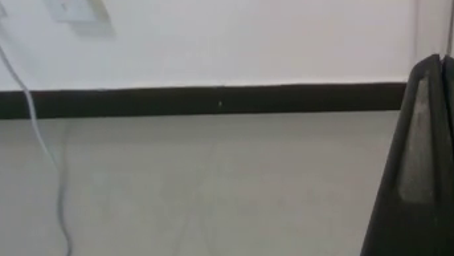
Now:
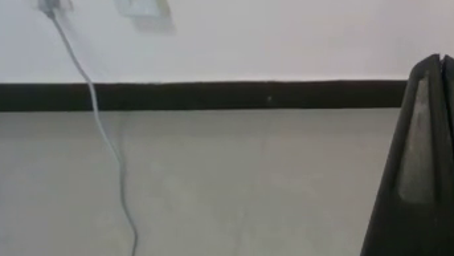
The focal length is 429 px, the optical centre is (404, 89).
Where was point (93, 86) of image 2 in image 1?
[30, 94]
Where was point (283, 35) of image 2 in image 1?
[227, 39]
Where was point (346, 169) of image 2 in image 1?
[292, 175]
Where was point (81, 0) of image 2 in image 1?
[12, 6]
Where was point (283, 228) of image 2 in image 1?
[223, 237]
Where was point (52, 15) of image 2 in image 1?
out of view
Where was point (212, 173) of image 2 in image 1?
[154, 181]
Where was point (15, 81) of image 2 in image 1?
out of view
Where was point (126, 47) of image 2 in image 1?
[64, 53]
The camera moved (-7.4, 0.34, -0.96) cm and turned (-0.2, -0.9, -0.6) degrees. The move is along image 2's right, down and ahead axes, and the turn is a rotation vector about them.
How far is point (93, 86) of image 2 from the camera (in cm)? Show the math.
Same point in image 1: (30, 94)
Lens distortion: small
With the camera's turn undone = (30, 94) rotated by (0.2, 0.9, 0.6) degrees = (42, 89)
Shift in x = 42 - 93 = -51 px
Pixels from centre = 42 - 404 = -362 px
Depth = (focal length * move right - pixels from centre * move ahead) / shift = (429 * (-7.4) - (-362) * (-0.96)) / (-51) = (-3174.6 - 347.52) / (-51) = -3522.12 / (-51) = 69.1 cm
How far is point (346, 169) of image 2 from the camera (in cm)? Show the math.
Same point in image 1: (292, 175)
Lens distortion: small
With the camera's turn undone = (292, 175) rotated by (0.2, 0.9, 0.6) degrees = (298, 172)
Shift in x = 298 - 346 = -48 px
Pixels from centre = 298 - 404 = -106 px
Depth = (focal length * move right - pixels from centre * move ahead) / shift = (429 * (-7.4) - (-106) * (-0.96)) / (-48) = (-3174.6 - 101.76) / (-48) = -3276.36 / (-48) = 68.3 cm
